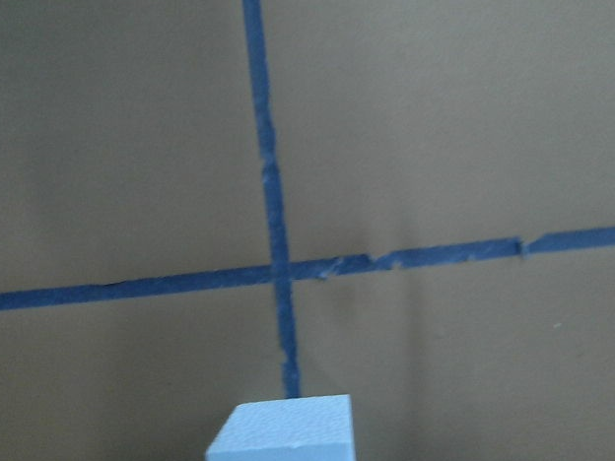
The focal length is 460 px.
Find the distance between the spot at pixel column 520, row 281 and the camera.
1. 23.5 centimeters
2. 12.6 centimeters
1.
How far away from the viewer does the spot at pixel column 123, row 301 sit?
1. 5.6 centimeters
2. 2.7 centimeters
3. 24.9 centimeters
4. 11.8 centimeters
3.
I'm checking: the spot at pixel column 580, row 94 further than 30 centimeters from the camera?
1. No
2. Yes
1.
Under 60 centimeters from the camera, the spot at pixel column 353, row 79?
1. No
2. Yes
2.
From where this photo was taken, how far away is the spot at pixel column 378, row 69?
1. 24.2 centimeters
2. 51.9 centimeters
1.
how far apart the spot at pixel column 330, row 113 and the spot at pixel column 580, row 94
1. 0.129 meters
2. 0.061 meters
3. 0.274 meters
1.
